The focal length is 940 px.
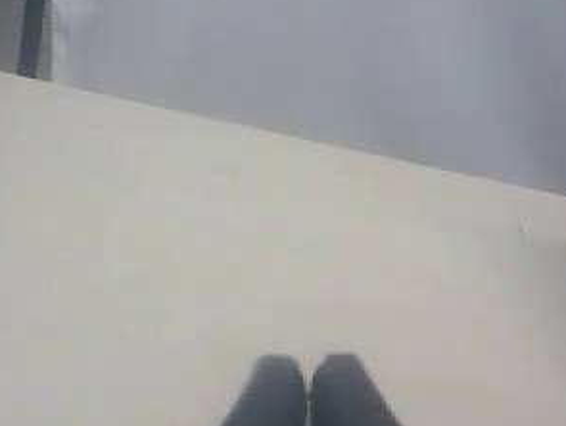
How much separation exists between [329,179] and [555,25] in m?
0.581

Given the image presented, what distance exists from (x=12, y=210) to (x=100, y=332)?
128 millimetres

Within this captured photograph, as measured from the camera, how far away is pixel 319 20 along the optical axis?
1.167 meters

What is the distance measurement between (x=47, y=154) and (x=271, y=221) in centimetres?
15.9

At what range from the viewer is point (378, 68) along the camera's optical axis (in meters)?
1.191

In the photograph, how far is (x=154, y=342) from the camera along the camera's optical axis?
0.480 metres

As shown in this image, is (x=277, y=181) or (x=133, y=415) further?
(x=277, y=181)

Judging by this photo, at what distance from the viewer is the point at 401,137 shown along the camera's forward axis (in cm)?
122.0

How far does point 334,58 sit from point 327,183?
1.626 ft

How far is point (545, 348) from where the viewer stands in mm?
584

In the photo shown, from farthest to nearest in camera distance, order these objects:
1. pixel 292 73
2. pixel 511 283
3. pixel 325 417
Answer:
pixel 292 73 → pixel 511 283 → pixel 325 417

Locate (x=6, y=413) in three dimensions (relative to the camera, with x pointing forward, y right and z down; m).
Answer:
(0.408, -0.117, 0.085)

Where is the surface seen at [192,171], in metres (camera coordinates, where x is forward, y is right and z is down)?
(0.679, -0.065, -0.030)

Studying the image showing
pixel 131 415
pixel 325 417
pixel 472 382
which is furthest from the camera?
pixel 472 382

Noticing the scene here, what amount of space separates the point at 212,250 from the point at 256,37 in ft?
2.091

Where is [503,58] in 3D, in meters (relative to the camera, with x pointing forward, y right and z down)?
(1.190, 0.281, -0.197)

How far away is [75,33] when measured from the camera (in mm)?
1158

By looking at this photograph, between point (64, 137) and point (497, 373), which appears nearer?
point (497, 373)

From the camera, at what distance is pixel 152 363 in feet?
1.525

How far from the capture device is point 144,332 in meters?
0.486

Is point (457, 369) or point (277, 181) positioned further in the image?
point (277, 181)

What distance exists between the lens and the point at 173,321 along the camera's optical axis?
1.648ft

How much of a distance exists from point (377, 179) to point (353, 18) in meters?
0.464
